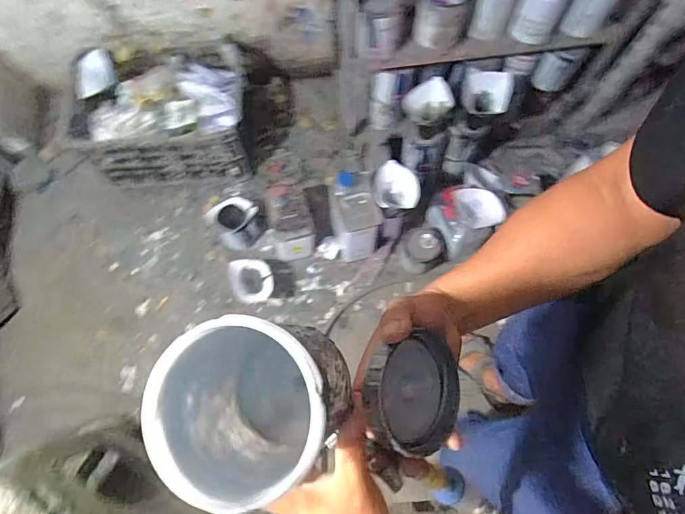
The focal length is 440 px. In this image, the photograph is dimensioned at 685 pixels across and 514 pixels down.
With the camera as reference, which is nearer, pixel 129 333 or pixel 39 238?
pixel 129 333

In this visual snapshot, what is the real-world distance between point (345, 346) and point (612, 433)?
3.486ft

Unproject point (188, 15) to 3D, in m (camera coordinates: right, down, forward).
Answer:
(-0.465, -0.730, 1.337)

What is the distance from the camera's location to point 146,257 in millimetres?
1442

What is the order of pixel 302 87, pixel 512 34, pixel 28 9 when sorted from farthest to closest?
1. pixel 302 87
2. pixel 28 9
3. pixel 512 34

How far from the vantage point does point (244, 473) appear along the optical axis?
9.99 inches

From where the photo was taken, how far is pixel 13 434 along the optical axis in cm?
125.9

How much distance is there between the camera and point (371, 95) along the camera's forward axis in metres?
1.339

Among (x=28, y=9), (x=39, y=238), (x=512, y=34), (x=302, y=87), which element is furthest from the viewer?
(x=302, y=87)

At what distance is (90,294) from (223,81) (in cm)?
80.0

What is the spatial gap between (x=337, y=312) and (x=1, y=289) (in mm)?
1061

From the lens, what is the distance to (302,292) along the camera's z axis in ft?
4.563

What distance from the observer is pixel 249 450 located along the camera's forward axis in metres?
0.291

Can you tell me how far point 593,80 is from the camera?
4.194 ft

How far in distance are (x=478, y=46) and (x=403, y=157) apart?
1.226 ft

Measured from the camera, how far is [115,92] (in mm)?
1394

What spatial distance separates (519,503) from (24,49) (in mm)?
1784

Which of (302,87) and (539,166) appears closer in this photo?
(539,166)

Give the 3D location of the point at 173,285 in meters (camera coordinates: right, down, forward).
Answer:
(-0.536, 0.091, 1.408)

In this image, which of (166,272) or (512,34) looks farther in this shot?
(166,272)

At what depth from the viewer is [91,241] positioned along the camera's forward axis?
1.463 metres

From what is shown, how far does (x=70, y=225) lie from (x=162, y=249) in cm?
35.4

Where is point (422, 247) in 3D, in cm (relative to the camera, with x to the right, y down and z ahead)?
(23.3, -2.9, 128.9)
